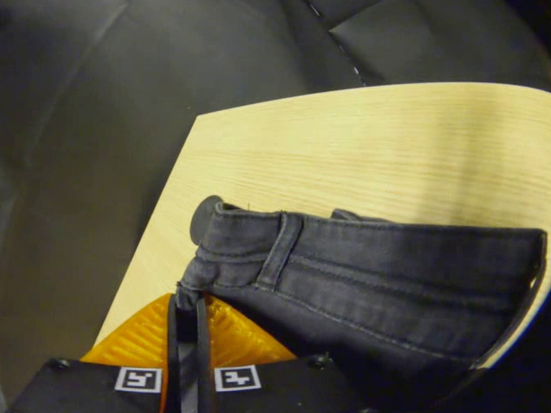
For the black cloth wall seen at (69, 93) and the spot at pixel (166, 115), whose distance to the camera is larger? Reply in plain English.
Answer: The spot at pixel (166, 115), I'd say.
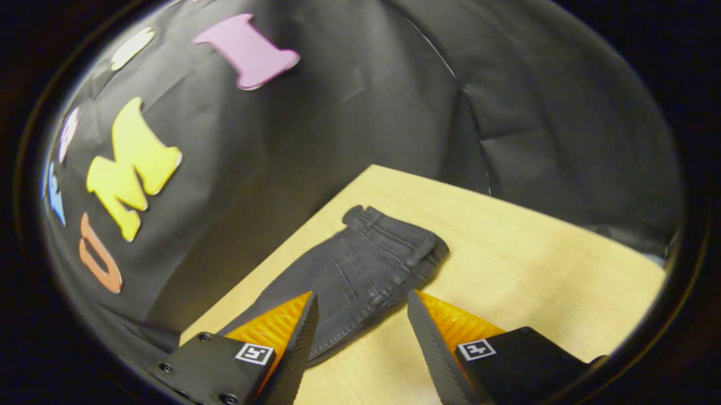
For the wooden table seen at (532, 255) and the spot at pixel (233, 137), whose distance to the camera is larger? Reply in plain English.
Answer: The spot at pixel (233, 137), I'd say.
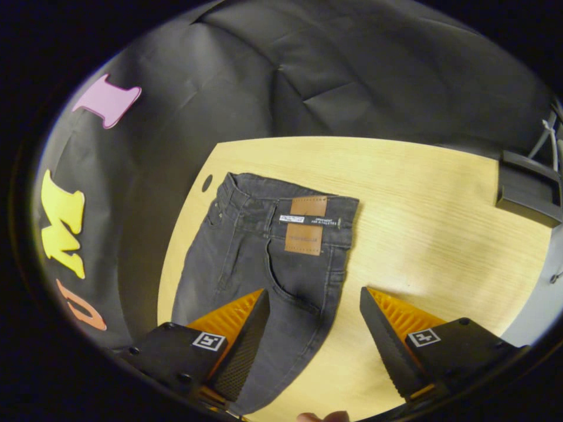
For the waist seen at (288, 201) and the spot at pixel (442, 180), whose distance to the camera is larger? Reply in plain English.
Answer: The waist seen at (288, 201), I'd say.
